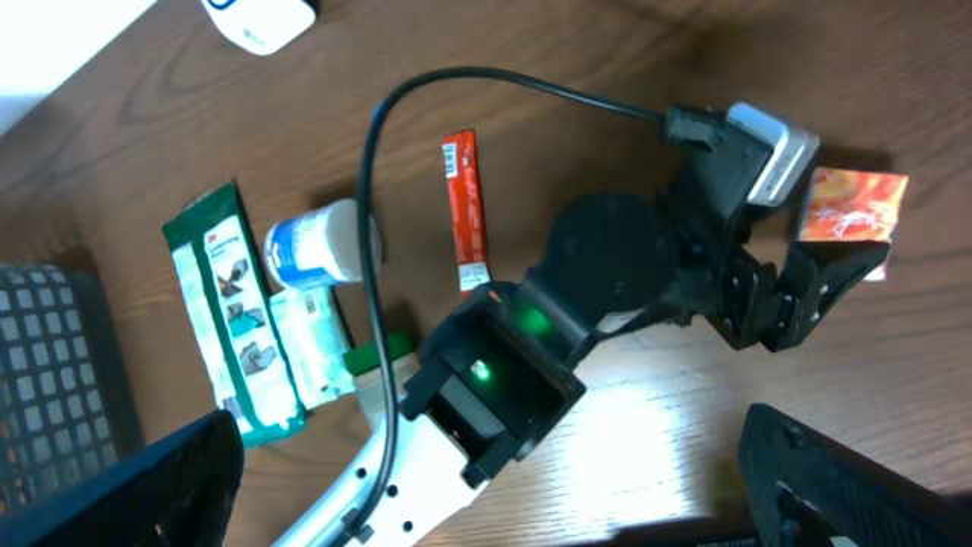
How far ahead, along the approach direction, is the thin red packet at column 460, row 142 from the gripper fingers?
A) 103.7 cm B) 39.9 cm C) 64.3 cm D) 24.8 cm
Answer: B
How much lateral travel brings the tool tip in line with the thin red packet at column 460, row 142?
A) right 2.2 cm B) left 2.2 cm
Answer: B
